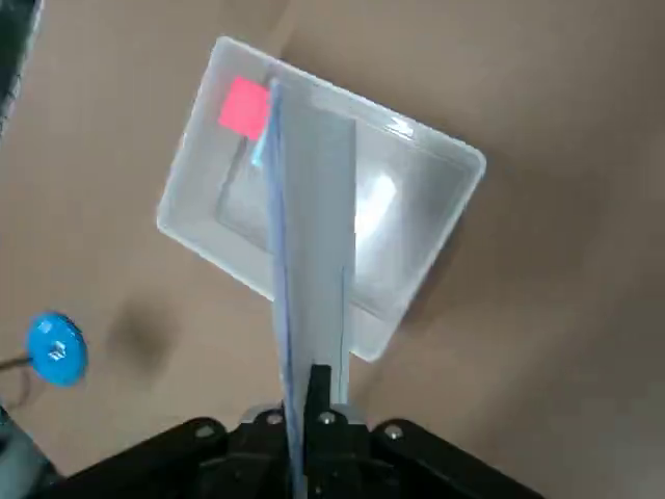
Which one's nearer, the point at (x=211, y=205) or the sheet at (x=309, y=230)?

sheet at (x=309, y=230)

Which is farther away in this picture, the point at (x=50, y=148) or the point at (x=502, y=232)?

point at (x=50, y=148)

